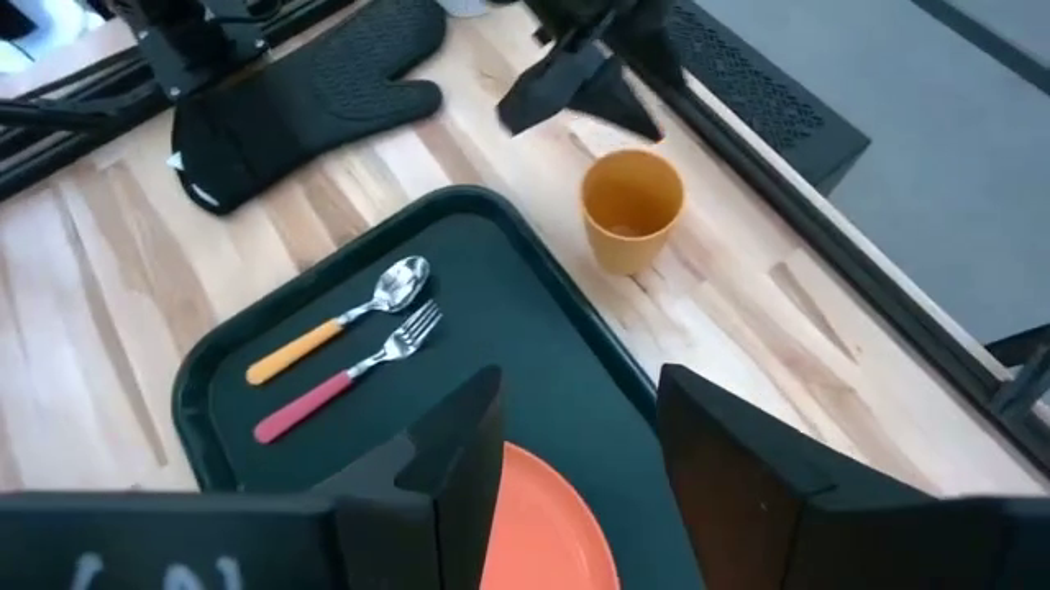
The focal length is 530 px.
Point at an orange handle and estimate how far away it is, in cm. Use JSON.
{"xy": [297, 349], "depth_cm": 49.5}
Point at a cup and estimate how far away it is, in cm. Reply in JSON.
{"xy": [632, 181], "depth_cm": 45.7}
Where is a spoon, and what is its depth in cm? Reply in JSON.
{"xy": [399, 284], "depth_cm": 50.3}
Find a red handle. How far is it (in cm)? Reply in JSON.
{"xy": [279, 423], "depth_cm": 47.3}
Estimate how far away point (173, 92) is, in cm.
59.9
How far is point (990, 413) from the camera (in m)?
0.427
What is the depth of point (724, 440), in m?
0.074
